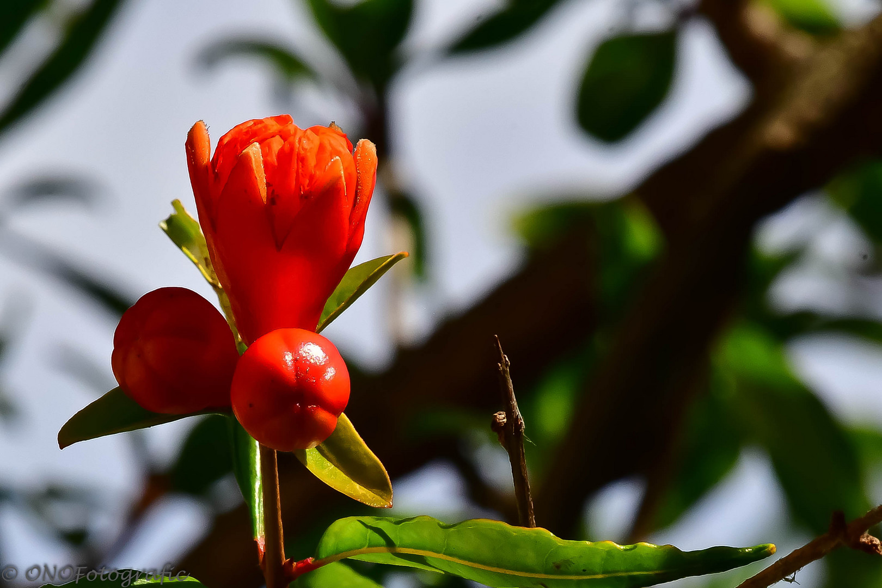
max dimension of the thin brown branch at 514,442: 0.02 metres
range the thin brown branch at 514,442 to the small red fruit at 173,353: 0.04 metres
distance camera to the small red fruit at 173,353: 0.13 metres
